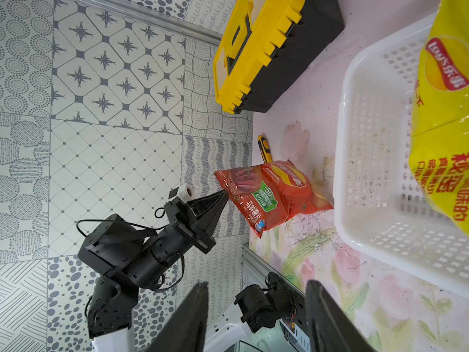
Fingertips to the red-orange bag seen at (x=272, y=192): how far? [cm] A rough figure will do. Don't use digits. thirty centimetres
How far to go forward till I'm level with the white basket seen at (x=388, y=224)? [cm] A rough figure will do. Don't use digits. nineteen centimetres
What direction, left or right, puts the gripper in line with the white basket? right
